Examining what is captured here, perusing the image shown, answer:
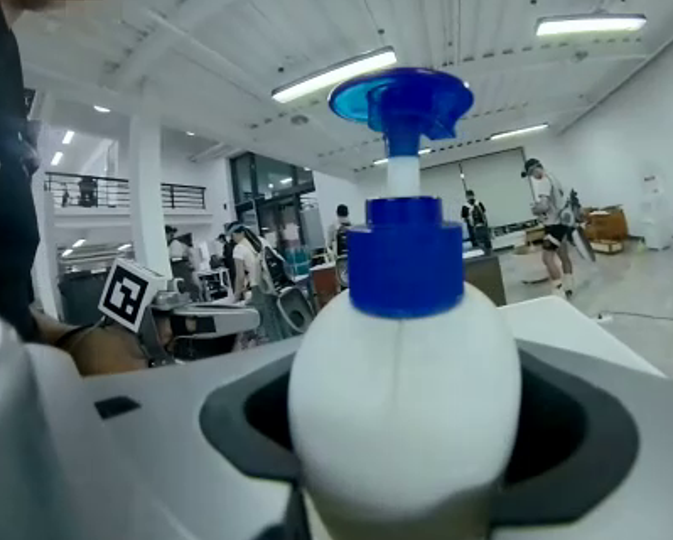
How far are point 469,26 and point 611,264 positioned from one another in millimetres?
3605

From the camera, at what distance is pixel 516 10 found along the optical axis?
1098 mm

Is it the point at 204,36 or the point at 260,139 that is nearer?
the point at 204,36

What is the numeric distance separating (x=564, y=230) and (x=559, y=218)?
14.5 centimetres

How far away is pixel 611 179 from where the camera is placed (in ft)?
8.556

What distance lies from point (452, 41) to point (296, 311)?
10.112ft

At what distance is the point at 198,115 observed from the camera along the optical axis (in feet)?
8.407

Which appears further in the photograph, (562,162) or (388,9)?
(562,162)

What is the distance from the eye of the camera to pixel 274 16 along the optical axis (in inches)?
54.16

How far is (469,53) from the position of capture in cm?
180.1

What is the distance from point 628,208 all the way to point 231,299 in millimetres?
6026

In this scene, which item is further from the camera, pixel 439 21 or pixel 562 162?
pixel 562 162

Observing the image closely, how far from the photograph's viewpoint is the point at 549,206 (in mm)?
1966

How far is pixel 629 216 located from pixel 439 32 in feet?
14.433

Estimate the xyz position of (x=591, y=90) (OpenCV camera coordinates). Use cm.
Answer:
(419.7, -295.8, 219.3)

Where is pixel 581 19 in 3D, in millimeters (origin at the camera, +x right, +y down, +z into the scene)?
(1761, -1895, 743)

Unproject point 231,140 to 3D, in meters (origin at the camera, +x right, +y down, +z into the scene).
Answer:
(-1.467, -1.618, 3.157)

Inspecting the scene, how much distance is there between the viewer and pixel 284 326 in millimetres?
2523

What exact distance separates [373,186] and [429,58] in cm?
348.5

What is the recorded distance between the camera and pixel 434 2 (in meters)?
1.203

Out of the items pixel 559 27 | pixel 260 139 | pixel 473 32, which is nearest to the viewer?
pixel 559 27

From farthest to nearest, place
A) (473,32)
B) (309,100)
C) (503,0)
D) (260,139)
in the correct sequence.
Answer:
1. (260,139)
2. (309,100)
3. (473,32)
4. (503,0)

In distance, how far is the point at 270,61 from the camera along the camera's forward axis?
1.926 m
